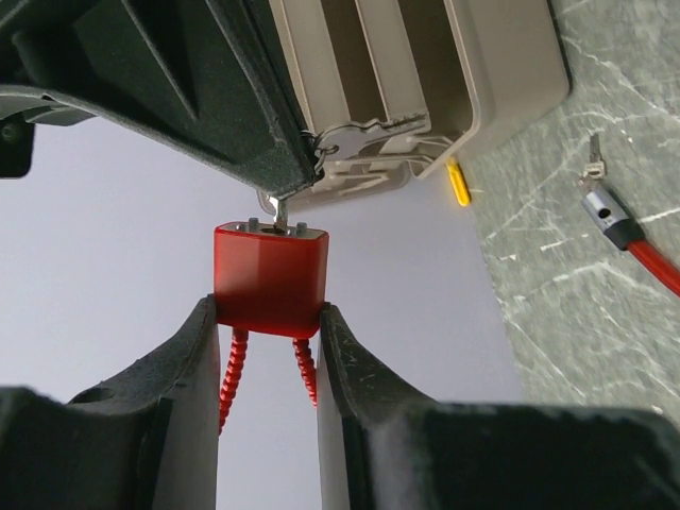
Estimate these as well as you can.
Q: The surface at [598, 250] is how far from the surface at [26, 95] (mm)?
A: 511 mm
Q: How far does the surface at [60, 347] sit from the surface at [121, 185] (mm)?
A: 259 mm
Q: the depth at the surface at [26, 95] (mm)?
A: 129 mm
Q: Can you tell if the surface at [137, 146] is more than 1000 mm away from the camera?
A: no
Q: Is the surface at [598, 250] or the surface at [121, 185] the nearer one?
A: the surface at [598, 250]
Q: In terms of distance from the camera, does the surface at [496, 383] exceed the surface at [60, 347]?
A: yes
Q: What distance is the surface at [368, 163] from the camera at (mm)?
A: 545 mm
